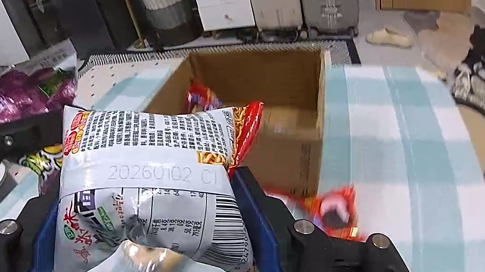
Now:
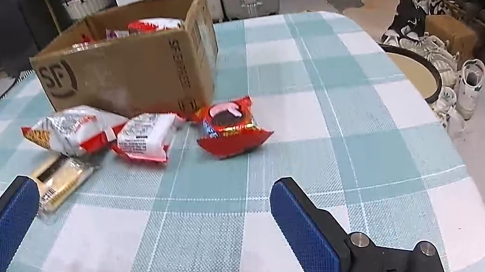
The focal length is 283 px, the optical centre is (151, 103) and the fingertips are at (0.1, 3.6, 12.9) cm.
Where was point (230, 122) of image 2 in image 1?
[339, 225]
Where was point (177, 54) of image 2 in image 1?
[306, 156]
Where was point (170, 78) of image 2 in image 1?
[291, 170]
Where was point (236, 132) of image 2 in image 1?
[343, 238]
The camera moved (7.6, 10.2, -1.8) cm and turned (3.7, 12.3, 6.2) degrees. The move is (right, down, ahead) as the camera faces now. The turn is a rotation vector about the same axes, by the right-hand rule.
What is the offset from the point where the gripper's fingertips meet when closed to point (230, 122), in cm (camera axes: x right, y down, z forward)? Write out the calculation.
Same point in image 1: (339, 225)
Lens distortion: too large to triangulate
Estimated depth ≈ 26.8 cm
Right of the camera ≈ 7.7 cm
Down from the camera ≈ 1.9 cm
Offset = (right, down, depth) - fingertips = (7.7, 1.9, 26.8) - (0.1, 3.6, 12.9) = (7.6, -1.7, 13.9) cm
Is that point where the fingertips would close? no
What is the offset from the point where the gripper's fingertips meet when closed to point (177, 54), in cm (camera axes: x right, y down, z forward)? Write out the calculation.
Same point in image 1: (306, 156)
Lens distortion: noticeable, but triangulation still works here
With the camera's turn undone = (306, 156) rotated by (-3.7, -12.3, -6.2) degrees = (241, 157)
Parallax in y = 157 - 54 = 103 px
Pixels from centre = 157 - 103 = 54 px
Depth = (focal length * move down - pixels from centre * move ahead) / parallax = (283 * 10.2 - 54 * (-1.8)) / 103 = (2886.6 - (-97.2)) / 103 = 2983.8 / 103 = 29.0 cm
Right of the camera = (x - centre x) * depth / focal length = (177 - 151) * 29.0 / 283 = 2.7 cm
Down from the camera = (y - centre y) * depth / focal length = (54 - 103) * 29.0 / 283 = -5.0 cm
Offset = (right, down, depth) - fingertips = (2.7, -5.0, 29.0) - (0.1, 3.6, 12.9) = (2.6, -8.6, 16.1) cm
Is that point where the fingertips would close? no
